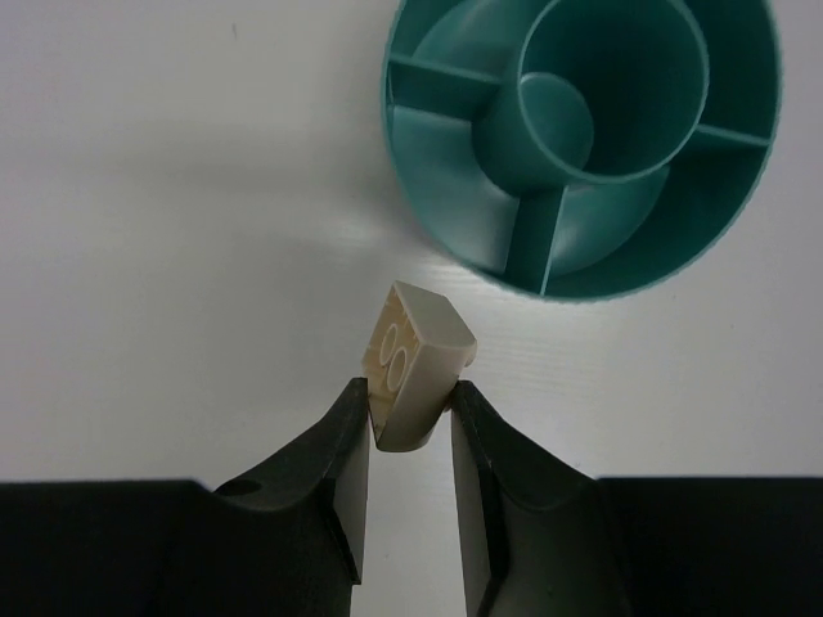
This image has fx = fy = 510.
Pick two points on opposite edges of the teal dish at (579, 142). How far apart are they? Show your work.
Actual size ≈ 15.8 cm
Edges: (390, 150), (769, 150)
Size in the image = 769 − 390 = 379 px
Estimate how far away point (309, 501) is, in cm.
6.3
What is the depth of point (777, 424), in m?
0.31
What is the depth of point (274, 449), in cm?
29.7
